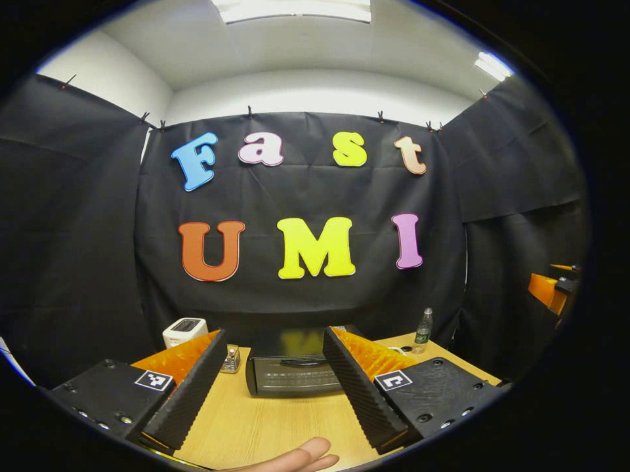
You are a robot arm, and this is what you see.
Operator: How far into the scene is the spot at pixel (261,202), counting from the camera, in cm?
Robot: Close to 87.0 cm.
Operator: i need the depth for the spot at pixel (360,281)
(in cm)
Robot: Somewhere near 86.1 cm.
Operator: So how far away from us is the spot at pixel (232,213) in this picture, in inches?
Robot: Around 33.0 in.
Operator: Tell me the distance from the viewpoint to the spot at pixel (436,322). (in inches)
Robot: About 34.4 in from the camera.
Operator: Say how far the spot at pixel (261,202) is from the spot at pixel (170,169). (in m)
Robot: They're about 0.523 m apart.
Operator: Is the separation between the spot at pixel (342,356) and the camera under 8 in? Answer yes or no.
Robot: Yes
